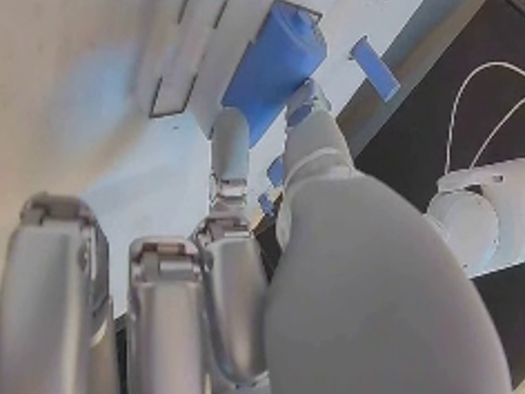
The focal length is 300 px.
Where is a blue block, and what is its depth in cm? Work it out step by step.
Location: (290, 45)
Endpoints: (237, 107), (311, 16)
Size in pixels = √((311 − 237)² + (107 − 16)²) = 117 px
True size ≈ 4.6 cm
Distance = focal length × true size / size in pixels = 300 × 4.6 / 117 = 11.8 cm
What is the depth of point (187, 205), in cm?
23.8
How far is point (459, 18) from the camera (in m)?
0.451
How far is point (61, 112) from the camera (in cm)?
9.1
